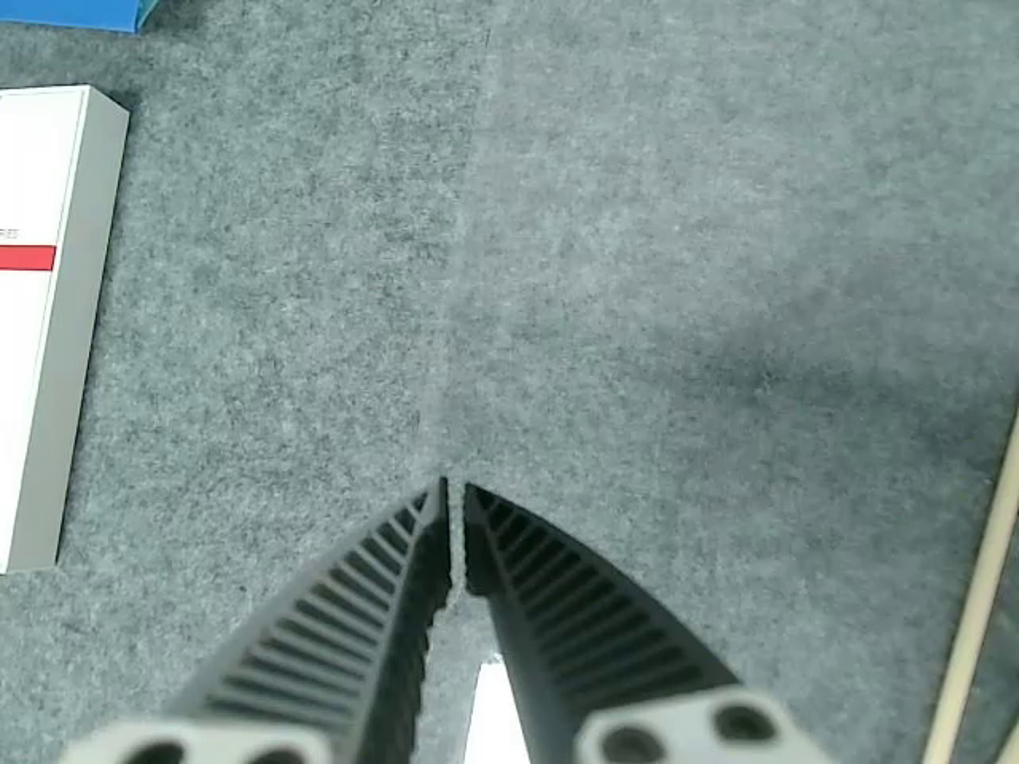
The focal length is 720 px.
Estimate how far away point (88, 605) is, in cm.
27.1
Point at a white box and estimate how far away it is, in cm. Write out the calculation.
Pixel: (50, 303)
Opposite edges: (64, 86), (64, 510)
Span in pixels = 510 - 86 = 424 px
Physical span ≈ 16.4 cm
Distance from the camera = focal length · physical span / span in pixels = 720 · 16.4 / 424 = 27.8 cm
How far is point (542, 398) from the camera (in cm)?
23.9
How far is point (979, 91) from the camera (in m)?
0.218
